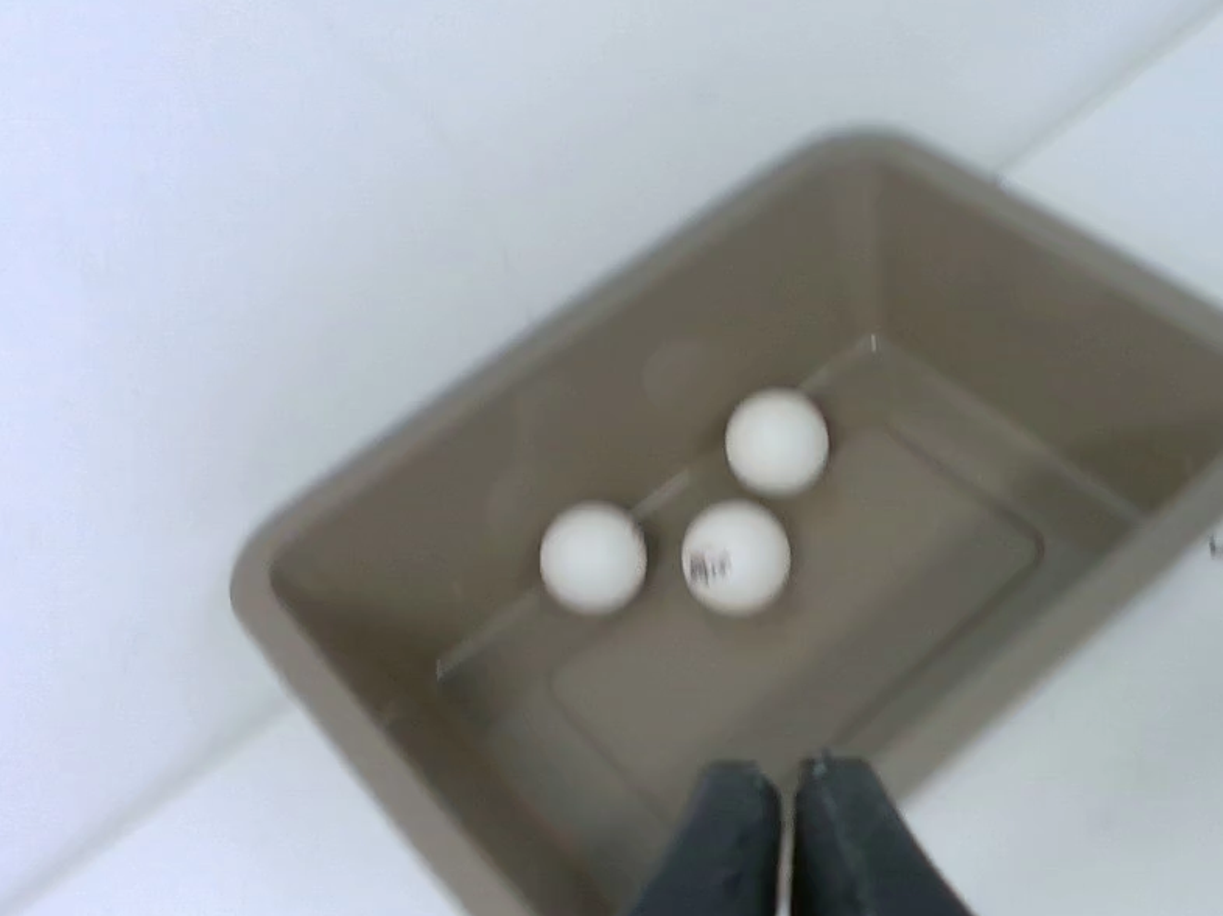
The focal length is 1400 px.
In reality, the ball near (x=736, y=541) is 3.9 cm wide.
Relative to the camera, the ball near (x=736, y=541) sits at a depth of 50.0 cm.
